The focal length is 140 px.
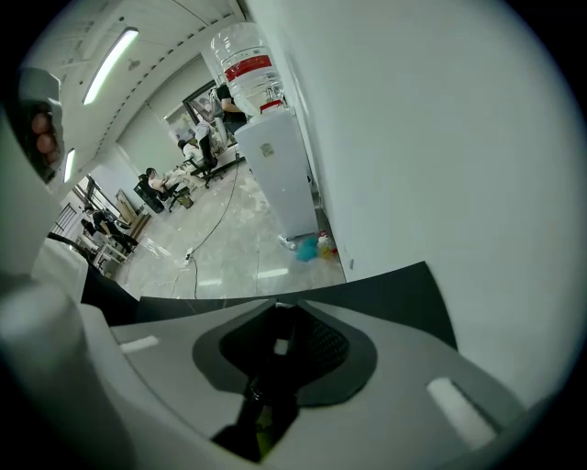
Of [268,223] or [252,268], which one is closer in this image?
[252,268]

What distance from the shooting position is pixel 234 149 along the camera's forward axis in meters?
3.200

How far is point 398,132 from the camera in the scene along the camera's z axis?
112 mm

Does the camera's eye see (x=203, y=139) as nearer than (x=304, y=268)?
No

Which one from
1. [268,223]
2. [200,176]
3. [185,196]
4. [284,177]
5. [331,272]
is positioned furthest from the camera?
[200,176]

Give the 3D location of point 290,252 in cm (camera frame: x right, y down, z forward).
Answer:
(-2.8, 17.1, 118.2)

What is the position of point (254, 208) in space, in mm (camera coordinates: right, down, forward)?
(-510, -316, 1761)

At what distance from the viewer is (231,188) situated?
2.415 metres

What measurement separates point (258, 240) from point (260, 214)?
0.399 meters

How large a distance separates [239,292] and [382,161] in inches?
48.94

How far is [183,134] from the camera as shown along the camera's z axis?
2540mm

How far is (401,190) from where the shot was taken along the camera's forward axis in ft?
0.496

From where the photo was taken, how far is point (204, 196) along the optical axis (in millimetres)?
2635

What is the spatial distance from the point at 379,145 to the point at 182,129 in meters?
4.506

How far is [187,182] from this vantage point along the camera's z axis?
2.900 m

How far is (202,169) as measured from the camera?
9.249 feet

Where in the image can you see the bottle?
(265, 441)

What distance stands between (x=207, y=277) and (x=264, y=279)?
675mm
